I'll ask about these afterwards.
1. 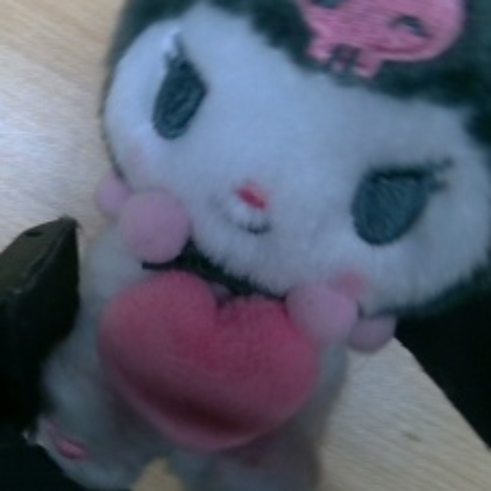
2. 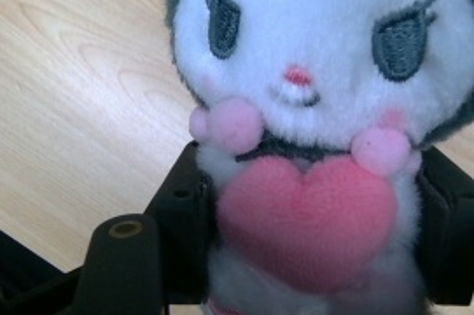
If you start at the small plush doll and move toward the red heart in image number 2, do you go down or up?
down
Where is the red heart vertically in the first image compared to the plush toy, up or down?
down
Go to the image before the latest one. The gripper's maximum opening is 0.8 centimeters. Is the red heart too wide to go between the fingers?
yes
